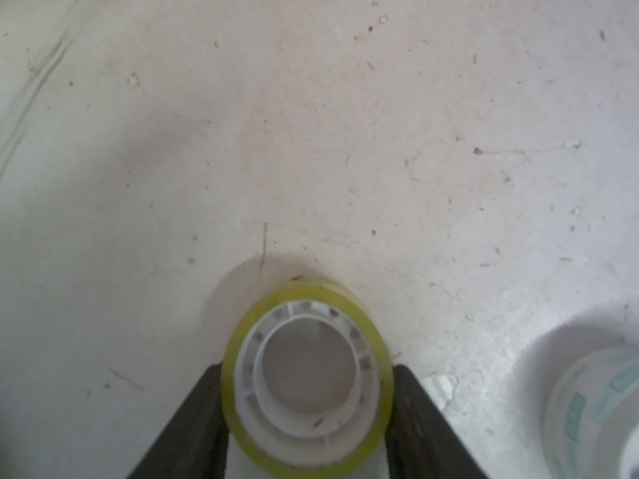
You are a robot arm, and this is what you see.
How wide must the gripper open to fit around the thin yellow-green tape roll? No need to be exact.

42 mm

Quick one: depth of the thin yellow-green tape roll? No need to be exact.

100 mm

